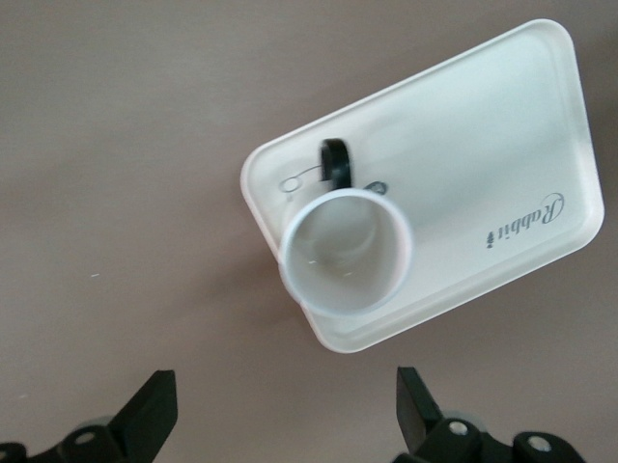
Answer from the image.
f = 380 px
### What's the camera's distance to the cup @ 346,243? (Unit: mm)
That's 352 mm.

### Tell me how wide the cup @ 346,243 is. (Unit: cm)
I'd estimate 9.5 cm.

